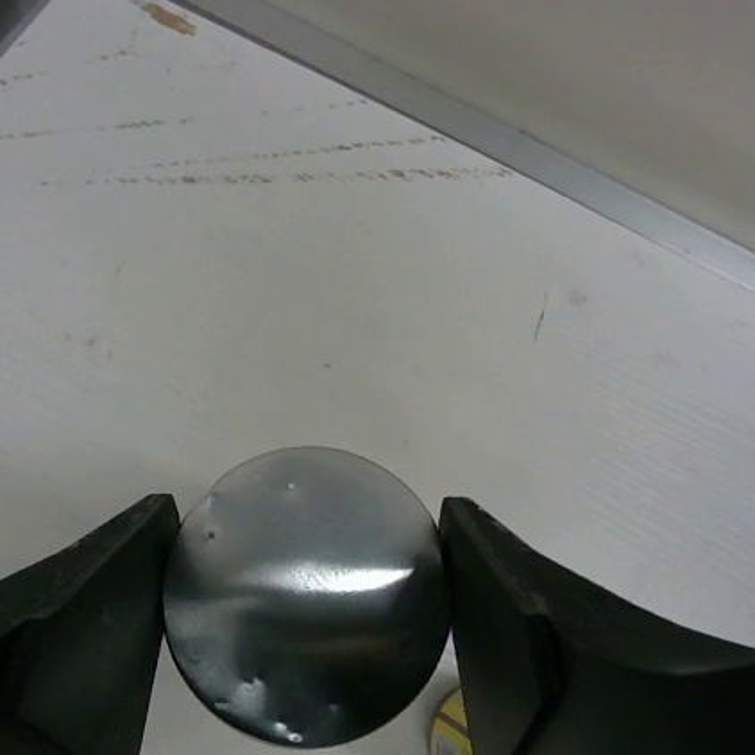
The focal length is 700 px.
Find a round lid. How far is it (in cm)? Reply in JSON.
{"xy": [305, 596], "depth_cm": 13.1}
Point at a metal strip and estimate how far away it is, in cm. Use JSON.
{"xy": [559, 167], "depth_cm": 34.5}
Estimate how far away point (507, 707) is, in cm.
9.7
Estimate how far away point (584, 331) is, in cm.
31.6
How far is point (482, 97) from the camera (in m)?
0.35
